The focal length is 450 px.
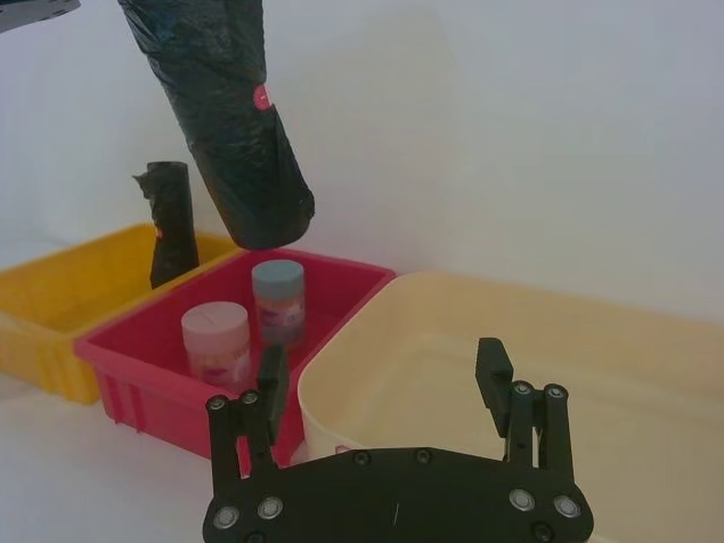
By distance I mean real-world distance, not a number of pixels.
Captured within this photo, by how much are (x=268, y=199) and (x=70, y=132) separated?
54.1 cm

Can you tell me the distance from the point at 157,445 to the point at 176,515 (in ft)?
0.205

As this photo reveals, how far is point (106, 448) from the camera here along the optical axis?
328 mm

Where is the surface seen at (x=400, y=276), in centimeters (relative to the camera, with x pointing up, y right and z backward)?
(-0.5, 3.7, -42.9)

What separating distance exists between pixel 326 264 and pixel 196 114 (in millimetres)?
300

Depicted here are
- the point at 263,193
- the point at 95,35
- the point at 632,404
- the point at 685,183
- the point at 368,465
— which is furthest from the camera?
the point at 95,35

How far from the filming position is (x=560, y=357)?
40.8 centimetres

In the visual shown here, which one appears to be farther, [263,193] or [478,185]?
[478,185]

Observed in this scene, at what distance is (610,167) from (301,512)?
35.1cm

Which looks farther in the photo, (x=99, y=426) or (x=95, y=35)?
(x=95, y=35)

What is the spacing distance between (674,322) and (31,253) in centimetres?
79.0

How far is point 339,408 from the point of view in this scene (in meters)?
0.351

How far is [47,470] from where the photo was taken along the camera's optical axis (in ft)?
1.023

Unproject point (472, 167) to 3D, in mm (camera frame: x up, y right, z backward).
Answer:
(93, 98, -397)

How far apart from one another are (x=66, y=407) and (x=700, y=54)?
537mm

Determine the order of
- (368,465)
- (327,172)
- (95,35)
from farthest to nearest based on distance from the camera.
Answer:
(95,35), (327,172), (368,465)

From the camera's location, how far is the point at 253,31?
17.7cm

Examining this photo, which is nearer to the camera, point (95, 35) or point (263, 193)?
point (263, 193)

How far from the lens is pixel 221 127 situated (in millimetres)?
189

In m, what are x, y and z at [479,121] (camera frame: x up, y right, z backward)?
(0.127, 0.100, -0.378)

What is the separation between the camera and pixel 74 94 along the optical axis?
56.5 cm

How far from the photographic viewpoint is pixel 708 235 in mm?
338

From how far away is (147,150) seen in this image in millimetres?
552
